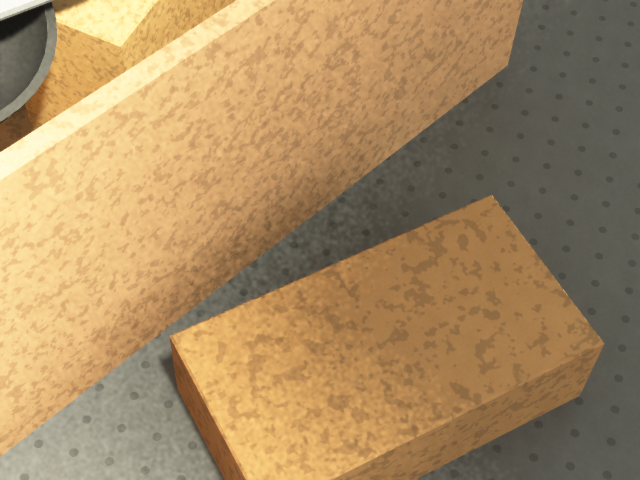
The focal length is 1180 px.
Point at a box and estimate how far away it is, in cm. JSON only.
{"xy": [388, 357], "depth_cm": 35.4}
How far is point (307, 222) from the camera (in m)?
0.426
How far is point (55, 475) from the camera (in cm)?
36.9
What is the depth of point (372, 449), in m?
0.338
